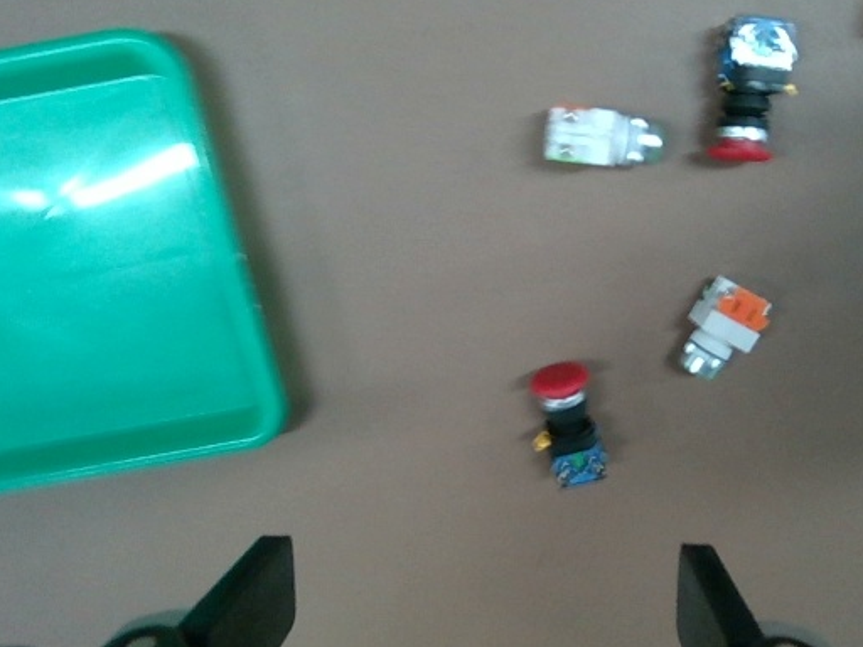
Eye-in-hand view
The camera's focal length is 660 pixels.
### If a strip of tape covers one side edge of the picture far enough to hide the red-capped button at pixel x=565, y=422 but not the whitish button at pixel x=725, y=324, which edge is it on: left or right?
Left

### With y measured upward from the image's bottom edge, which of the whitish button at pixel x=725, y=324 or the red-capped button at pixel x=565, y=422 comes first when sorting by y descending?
The whitish button

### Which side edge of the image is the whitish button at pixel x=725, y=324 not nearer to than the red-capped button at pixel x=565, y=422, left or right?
Left

